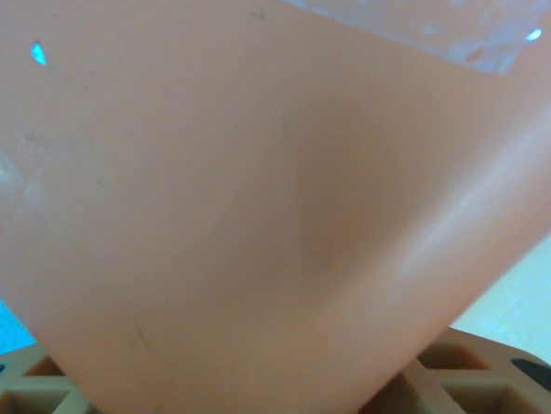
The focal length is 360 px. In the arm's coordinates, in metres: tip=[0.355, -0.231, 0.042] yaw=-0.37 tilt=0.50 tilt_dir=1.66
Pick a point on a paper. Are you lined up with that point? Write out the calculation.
Paper: at (253, 190)
Going straight down, the gripper lands at: (252, 320)
Gap right in the picture ≈ 0.012 m
Gap up in the picture ≈ 0.033 m
Picture right, in the arm's axes = (cos(yaw), sin(yaw)) = (cos(-0.37), sin(-0.37)) = (0.932, -0.362)
Picture up, in the arm's axes = (-sin(yaw), cos(yaw)) = (0.362, 0.932)
Move = gap right × picture right + gap up × picture up = 0.012 × (0.932, -0.362) + 0.033 × (0.362, 0.932) = (0.023, 0.026) m
Goal = tip + move = (0.355, -0.231) + (0.023, 0.026) = (0.378, -0.205) m
Distance to move = √(0.023² + 0.026²) = 0.035 m
Lined up (within 0.02 m)? 0.035 ≥ 0.02, so no
